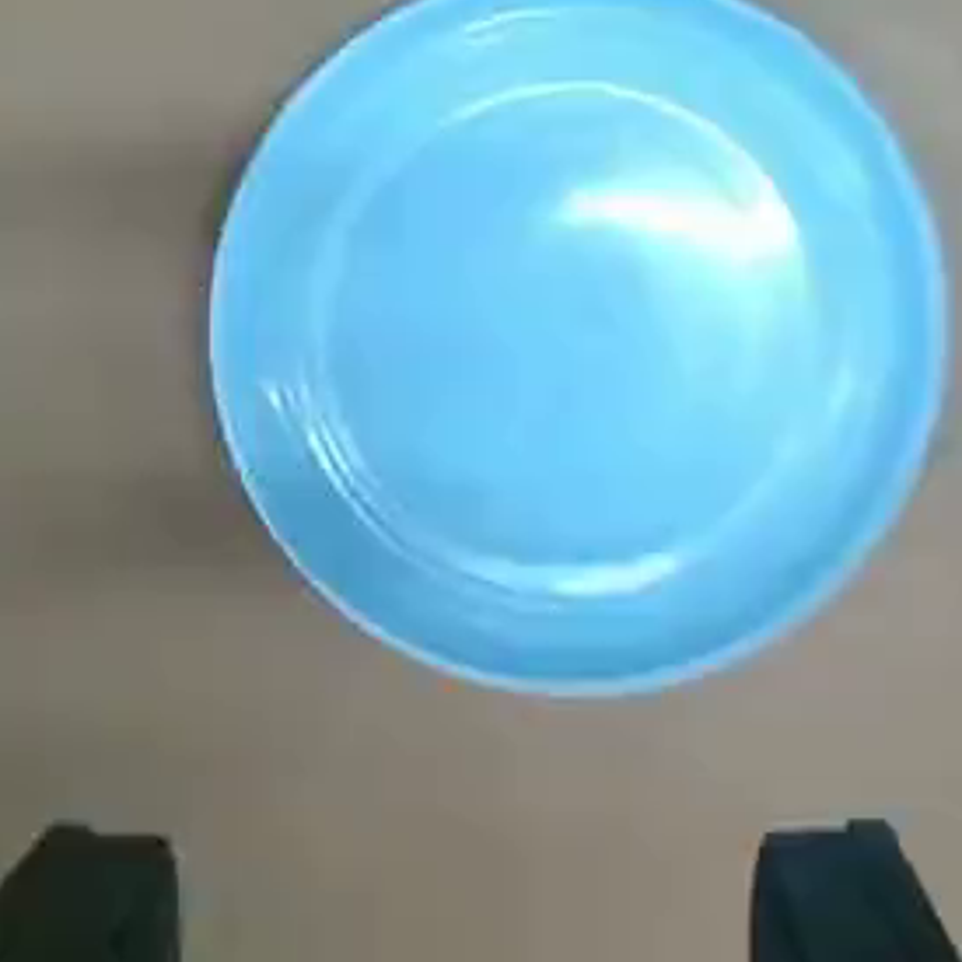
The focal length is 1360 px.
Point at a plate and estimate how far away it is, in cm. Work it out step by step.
Pixel: (575, 316)
Edge pixels: (211, 330), (946, 330)
Apparent span = 946 - 211 = 735 px
Real span ≈ 19.8 cm
Depth = focal length * real span / apparent span = 1360 * 19.8 / 735 = 36.6 cm
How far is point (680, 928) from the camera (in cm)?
42.4
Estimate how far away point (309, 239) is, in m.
0.367
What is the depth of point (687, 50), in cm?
36.2
